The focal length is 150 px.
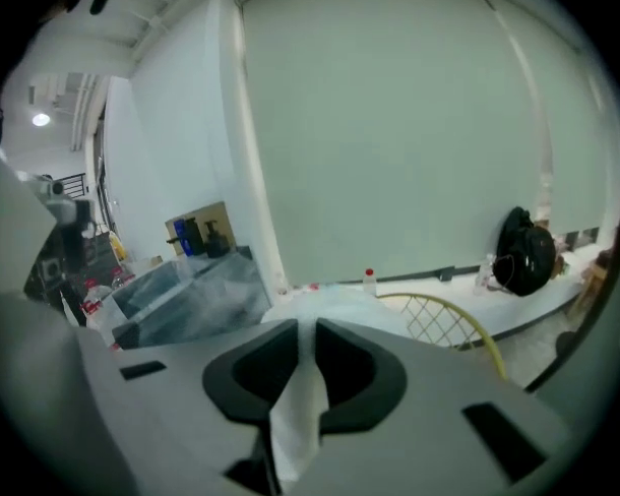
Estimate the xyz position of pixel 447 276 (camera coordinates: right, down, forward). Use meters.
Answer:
(0.765, 0.166, 0.683)

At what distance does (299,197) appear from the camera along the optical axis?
2.235 feet

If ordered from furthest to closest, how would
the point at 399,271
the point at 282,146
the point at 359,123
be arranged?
the point at 399,271, the point at 282,146, the point at 359,123

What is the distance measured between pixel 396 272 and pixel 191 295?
86.2 cm

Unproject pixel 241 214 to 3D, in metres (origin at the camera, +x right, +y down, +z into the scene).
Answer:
(-0.274, -0.131, 0.572)

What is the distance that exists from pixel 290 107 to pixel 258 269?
2.436 feet

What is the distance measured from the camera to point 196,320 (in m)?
0.354

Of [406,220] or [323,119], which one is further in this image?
[406,220]

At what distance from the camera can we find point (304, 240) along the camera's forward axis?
29.75 inches

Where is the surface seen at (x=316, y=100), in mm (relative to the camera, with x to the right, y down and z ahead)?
(32, -637, 501)

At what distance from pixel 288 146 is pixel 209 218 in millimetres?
474

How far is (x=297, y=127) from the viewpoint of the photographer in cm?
56.2

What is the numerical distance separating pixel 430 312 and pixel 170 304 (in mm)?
960

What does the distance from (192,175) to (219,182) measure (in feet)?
0.713

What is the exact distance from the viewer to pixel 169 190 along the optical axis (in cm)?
66.3

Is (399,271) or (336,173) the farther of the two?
(399,271)

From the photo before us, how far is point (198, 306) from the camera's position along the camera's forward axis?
367 mm

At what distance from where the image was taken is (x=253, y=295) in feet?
1.971

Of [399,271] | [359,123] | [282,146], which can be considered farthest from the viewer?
[399,271]

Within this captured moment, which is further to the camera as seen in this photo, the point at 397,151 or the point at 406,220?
the point at 406,220

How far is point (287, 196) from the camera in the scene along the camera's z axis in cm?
69.0

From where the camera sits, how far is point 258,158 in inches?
25.37

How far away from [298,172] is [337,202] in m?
0.224
